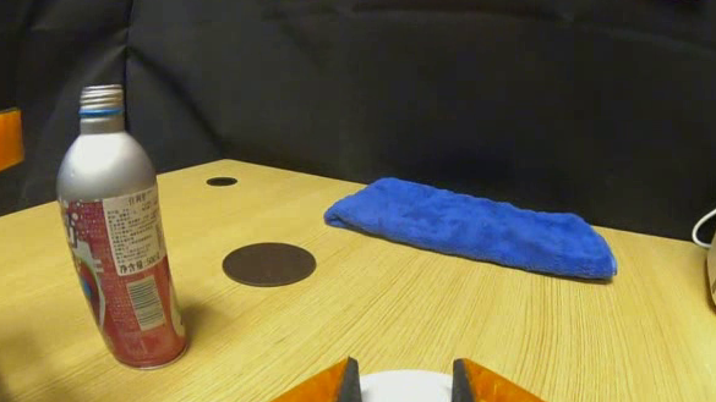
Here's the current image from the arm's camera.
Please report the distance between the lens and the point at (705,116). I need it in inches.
Roughly 13.1 inches from the viewpoint.

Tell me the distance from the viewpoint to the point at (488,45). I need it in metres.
Looks like 0.470 metres.

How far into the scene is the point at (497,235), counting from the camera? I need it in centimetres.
43.0 centimetres, roughly.

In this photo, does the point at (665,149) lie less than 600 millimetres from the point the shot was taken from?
Yep

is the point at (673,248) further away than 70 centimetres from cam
Nope

